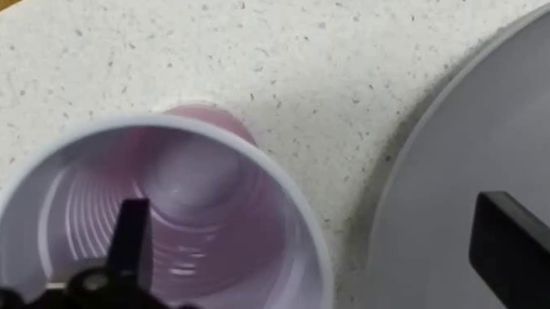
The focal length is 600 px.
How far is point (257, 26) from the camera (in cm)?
25.2
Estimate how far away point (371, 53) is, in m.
0.250
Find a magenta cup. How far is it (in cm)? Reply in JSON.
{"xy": [229, 190], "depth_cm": 24.4}
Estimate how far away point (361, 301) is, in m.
0.276
